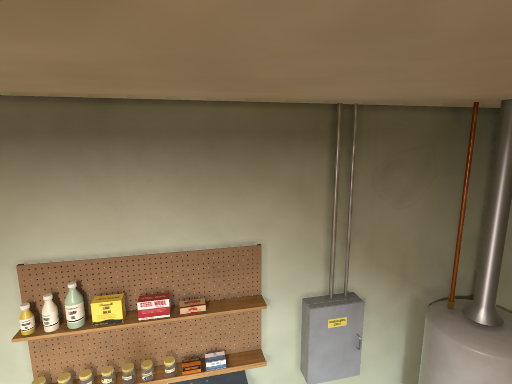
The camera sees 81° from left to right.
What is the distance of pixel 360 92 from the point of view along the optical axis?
1.141 meters

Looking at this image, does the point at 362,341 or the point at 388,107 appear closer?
the point at 388,107

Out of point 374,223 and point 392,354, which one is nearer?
point 374,223

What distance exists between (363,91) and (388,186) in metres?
0.748

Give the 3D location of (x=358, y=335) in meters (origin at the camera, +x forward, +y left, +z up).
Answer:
(1.656, -0.564, -0.790)

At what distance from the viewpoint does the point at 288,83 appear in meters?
0.947

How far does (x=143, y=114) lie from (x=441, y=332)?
1.797 metres

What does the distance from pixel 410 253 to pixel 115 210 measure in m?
1.652

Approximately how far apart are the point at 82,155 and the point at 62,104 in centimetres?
22.0

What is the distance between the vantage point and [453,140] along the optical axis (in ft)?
5.681

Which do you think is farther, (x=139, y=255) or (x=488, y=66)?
(x=139, y=255)

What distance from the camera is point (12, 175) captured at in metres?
1.261

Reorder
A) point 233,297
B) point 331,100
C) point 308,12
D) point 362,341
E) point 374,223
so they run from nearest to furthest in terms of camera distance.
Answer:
1. point 308,12
2. point 331,100
3. point 233,297
4. point 374,223
5. point 362,341

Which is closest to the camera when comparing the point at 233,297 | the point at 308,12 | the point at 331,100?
the point at 308,12

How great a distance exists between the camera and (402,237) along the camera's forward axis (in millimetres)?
1769

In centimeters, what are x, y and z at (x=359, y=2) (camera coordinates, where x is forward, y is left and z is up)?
(37.7, -13.0, 23.7)

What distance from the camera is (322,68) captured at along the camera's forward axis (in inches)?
29.12

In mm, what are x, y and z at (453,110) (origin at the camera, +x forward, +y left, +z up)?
(1696, -1114, 460)

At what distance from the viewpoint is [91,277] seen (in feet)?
4.550

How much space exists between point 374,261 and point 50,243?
1.669m

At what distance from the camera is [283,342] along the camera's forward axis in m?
1.709

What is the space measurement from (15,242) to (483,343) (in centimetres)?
216.5

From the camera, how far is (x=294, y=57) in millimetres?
637
